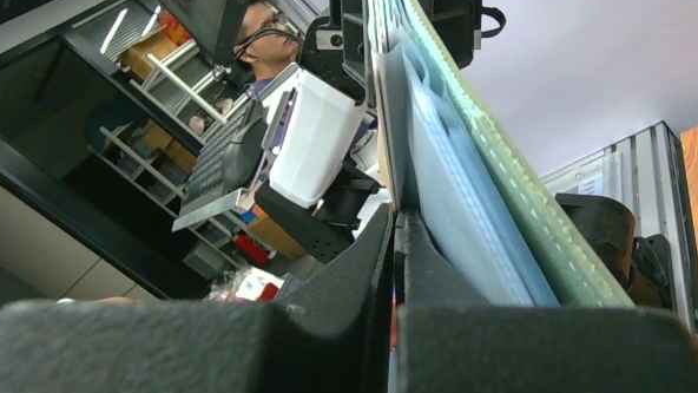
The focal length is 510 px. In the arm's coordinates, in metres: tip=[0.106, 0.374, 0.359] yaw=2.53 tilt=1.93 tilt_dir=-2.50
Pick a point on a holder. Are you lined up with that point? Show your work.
Holder: at (491, 166)
Where the gripper would land, going straight down: below the image
Gap right in the image ~ 0.038 m
Gap up in the image ~ -0.047 m (measured parallel to the ground, though from here the point appears above the landing spot)
Image right, in the arm's axes = (cos(yaw), sin(yaw)) = (cos(2.53), sin(2.53)) = (-0.819, 0.574)
Image up, in the arm's axes = (-sin(yaw), cos(yaw)) = (-0.574, -0.819)
Move = gap right * image right + gap up * image up = 0.038 * (-0.819, 0.574) + (-0.047) * (-0.574, -0.819) = (-0.004, 0.060) m
New position = tip + move = (0.106, 0.374) + (-0.004, 0.060) = (0.102, 0.434) m
Distance to move = sqrt((-0.004)**2 + 0.060**2) = 0.060 m
Lined up (within 0.02 m)? 0.060 >= 0.02, so no
